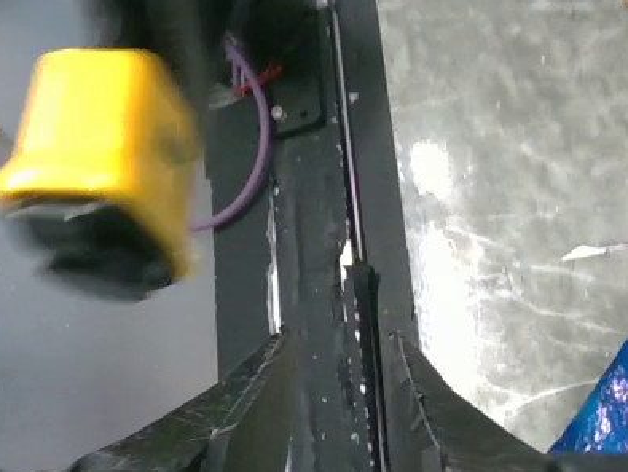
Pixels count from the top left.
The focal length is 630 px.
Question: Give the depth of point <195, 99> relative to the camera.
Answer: 0.165 meters

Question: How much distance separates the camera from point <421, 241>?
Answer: 0.441 meters

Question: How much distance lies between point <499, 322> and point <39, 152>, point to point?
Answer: 0.334 meters

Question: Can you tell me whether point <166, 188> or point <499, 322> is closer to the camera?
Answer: point <166, 188>

